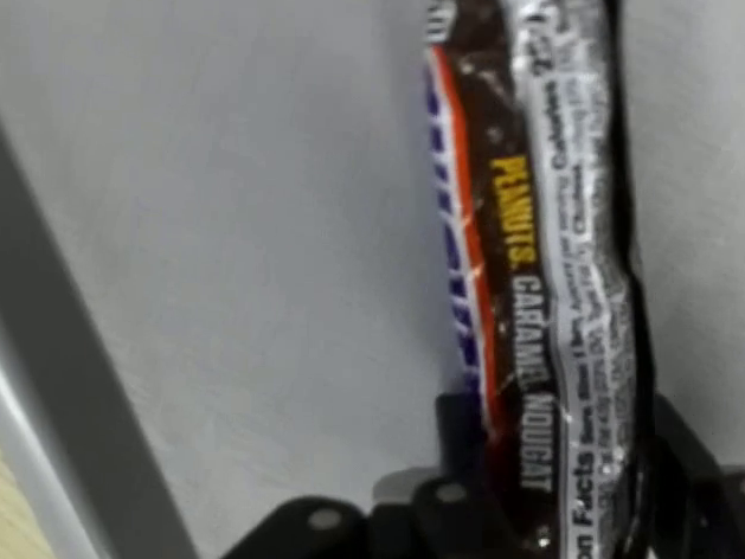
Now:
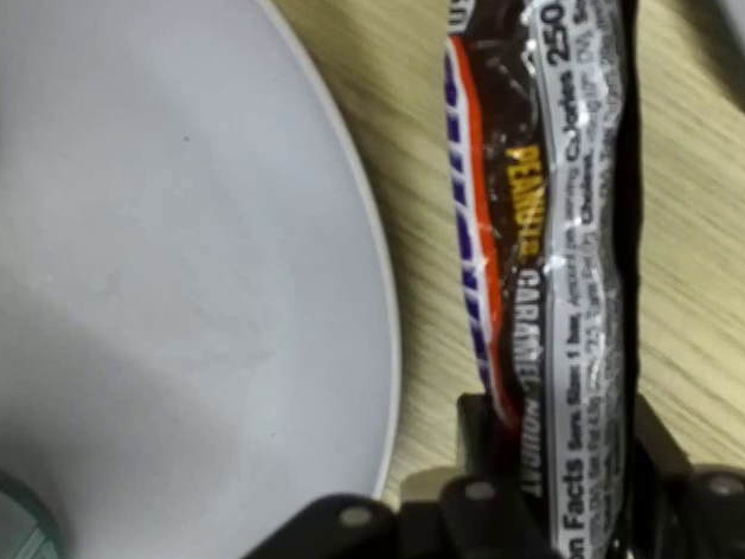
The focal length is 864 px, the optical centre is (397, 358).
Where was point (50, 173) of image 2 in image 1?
out of view
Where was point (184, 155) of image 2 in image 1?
out of view
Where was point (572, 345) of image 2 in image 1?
moved
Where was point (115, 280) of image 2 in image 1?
out of view
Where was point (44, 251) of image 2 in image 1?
out of view
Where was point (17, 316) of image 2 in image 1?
out of view
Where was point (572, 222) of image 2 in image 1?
moved
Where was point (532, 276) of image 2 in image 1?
moved
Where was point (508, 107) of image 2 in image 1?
moved
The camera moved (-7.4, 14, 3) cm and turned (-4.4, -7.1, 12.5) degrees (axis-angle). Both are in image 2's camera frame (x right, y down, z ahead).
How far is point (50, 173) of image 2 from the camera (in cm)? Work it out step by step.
In image 1: out of view, so can't triangulate
Estimated depth ~ 20.4 cm
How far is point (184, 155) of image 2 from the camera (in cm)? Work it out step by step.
In image 1: out of view, so can't triangulate
Estimated depth ~ 19.9 cm
